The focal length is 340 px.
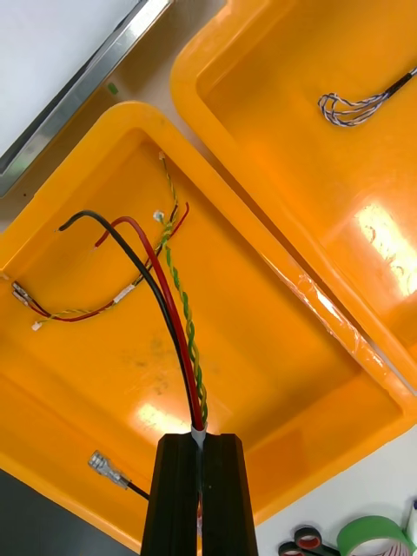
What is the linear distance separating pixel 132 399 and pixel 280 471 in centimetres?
16.4

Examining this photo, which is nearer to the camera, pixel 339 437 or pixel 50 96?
pixel 50 96

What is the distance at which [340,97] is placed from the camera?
255 mm

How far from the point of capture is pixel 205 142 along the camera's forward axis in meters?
0.208

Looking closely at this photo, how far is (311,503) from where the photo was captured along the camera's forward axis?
418 mm

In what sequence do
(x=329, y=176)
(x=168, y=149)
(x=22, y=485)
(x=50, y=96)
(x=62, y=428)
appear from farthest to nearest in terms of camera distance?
1. (x=22, y=485)
2. (x=62, y=428)
3. (x=329, y=176)
4. (x=50, y=96)
5. (x=168, y=149)

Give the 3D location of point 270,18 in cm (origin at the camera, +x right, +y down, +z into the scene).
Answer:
(4.8, -17.9, 23.5)

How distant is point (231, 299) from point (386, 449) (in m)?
0.267

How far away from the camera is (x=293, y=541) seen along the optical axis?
1.448 feet

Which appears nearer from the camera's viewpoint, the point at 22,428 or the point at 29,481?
the point at 29,481

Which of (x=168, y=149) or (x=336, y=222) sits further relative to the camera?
(x=336, y=222)

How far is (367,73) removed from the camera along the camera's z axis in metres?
0.252

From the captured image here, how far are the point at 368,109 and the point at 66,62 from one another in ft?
0.744

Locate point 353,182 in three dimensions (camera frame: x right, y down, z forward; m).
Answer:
(0.125, -0.079, 0.280)

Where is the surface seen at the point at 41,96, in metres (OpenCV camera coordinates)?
(-0.119, -0.134, 0.252)

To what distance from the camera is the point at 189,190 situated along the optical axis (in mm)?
281

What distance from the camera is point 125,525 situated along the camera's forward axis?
12.92 inches

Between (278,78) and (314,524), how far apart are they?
503 millimetres

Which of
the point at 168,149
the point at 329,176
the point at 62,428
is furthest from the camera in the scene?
the point at 62,428

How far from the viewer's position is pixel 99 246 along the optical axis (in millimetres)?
294

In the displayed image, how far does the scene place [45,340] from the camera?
12.81 inches

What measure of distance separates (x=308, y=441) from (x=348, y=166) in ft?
0.855

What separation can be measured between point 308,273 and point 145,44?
0.203 metres
